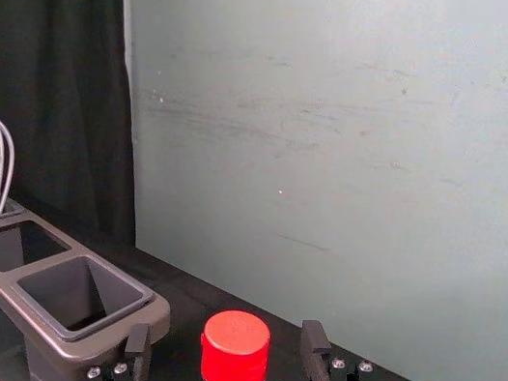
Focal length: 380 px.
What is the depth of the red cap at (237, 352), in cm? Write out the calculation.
Actual span ~ 2.8 cm
Endpoints: (203, 352), (268, 352)
Span in the image = 268 - 203 = 65 px
Distance = focal length * actual span / span in the image = 380 * 2.8 / 65 = 16.4 cm
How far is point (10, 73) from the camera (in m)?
0.804
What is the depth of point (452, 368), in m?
0.626
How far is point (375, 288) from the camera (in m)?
0.675
